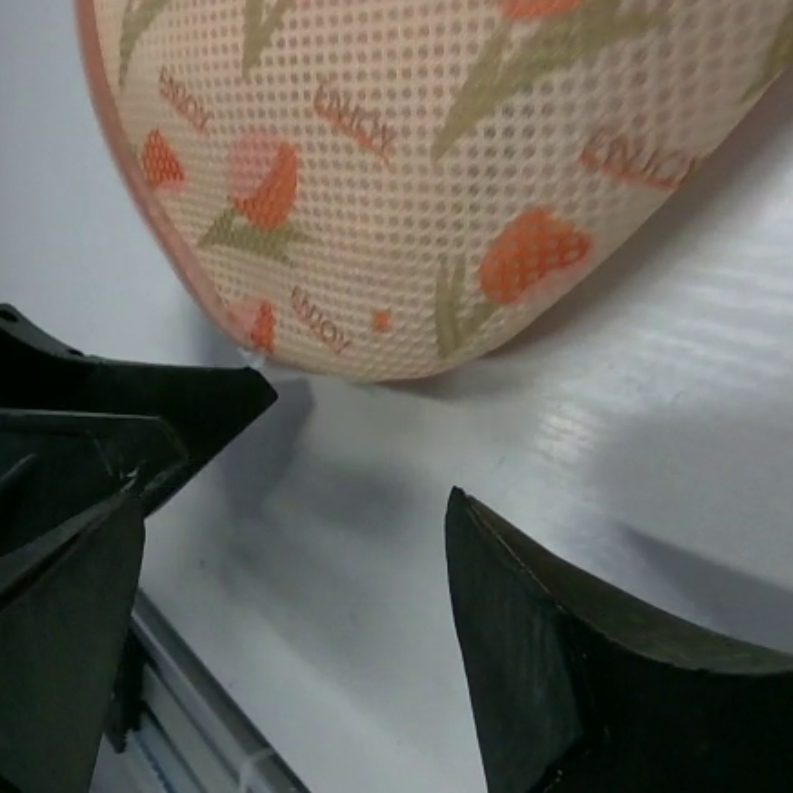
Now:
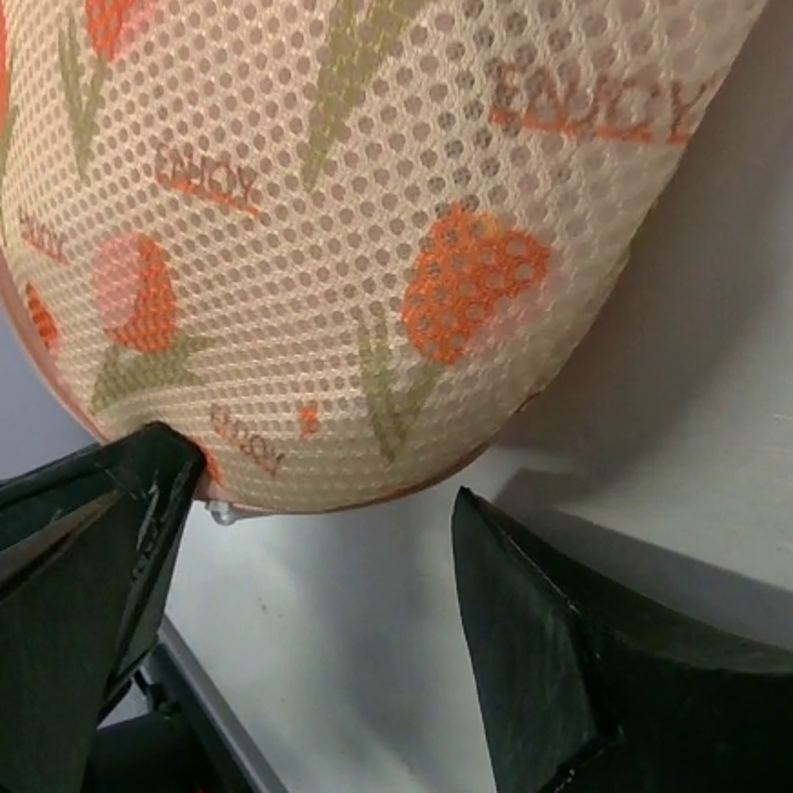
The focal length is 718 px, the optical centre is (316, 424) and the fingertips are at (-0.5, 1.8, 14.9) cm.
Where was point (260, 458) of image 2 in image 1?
[328, 339]
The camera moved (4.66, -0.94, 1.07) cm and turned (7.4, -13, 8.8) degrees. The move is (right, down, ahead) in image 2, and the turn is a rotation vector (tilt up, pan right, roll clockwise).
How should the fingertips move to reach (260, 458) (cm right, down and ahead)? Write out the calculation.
Match in image 1: (328, 339)
Lens distortion: small
Without the rotation = (328, 339) rotated by (-7.4, 13, -8.8) degrees = (487, 417)
Disparity in x = 487 - 260 = 227 px
Pixels from centre = 487 - 316 = 171 px
Depth = (focal length × move right - pixels from centre × move ahead) / disparity = (718 × 4.66 - 171 × 1.07) / 227 = (3345.88 - 182.97) / 227 = 3162.91 / 227 = 13.9 cm
Right of the camera = (x - centre x) × depth / focal length = (260 - 316) × 13.9 / 718 = -1.1 cm
Down from the camera = (y - centre y) × depth / focal length = (458 - 424) × 13.9 / 718 = 0.7 cm
Offset = (right, down, depth) - fingertips = (-1.1, 0.7, 13.9) - (-0.5, 1.8, 14.9) = (-0.6, -1.1, -1.0) cm
Between the fingers? maybe
